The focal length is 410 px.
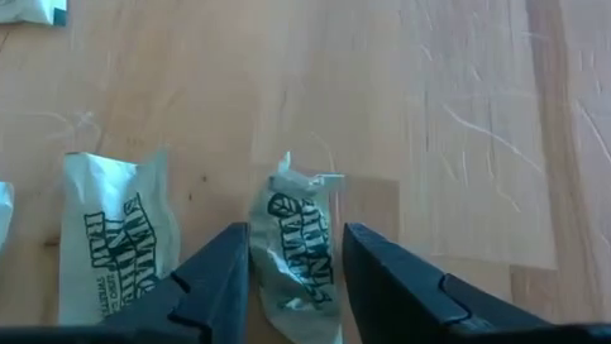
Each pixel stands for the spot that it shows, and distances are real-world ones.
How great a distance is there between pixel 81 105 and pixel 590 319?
15.2 cm

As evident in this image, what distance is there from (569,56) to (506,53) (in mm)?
21

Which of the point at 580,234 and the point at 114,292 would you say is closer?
the point at 114,292

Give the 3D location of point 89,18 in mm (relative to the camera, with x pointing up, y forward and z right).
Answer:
(51, 129, -71)

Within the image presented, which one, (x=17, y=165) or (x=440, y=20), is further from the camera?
(x=440, y=20)

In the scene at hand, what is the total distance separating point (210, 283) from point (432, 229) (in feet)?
0.228

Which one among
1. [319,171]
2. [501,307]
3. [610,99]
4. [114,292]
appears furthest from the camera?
[610,99]

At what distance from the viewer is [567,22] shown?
14.9 centimetres

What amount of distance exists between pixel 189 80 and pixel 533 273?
0.112 meters

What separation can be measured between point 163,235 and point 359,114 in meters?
0.067

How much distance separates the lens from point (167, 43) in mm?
129

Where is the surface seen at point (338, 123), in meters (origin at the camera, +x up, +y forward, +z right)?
(0.015, 0.125, 0.009)

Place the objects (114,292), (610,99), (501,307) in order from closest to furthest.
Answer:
(501,307) < (114,292) < (610,99)

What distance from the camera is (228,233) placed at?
9.6 cm

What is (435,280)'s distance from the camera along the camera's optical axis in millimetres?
77

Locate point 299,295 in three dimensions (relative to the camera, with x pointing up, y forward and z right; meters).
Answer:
(-0.029, 0.097, -0.002)

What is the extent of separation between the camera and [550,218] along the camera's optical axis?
0.401 feet

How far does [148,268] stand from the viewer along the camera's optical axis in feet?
0.324

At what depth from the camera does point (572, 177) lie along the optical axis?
12.8 centimetres

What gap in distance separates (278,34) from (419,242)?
0.078 meters

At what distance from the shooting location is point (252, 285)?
10.3 centimetres

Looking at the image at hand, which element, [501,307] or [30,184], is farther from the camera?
[30,184]

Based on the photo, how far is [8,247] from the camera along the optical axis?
0.101 meters
